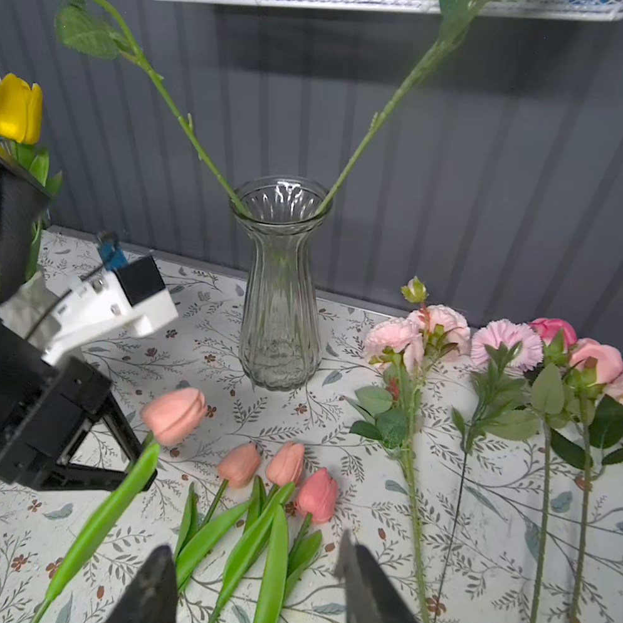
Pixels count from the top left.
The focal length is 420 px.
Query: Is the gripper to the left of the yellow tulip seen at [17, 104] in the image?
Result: no
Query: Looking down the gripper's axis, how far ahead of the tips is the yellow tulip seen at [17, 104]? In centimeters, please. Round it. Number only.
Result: 28
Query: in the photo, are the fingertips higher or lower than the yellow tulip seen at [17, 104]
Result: lower
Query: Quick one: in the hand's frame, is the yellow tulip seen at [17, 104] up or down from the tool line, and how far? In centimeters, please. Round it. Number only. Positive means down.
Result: -9
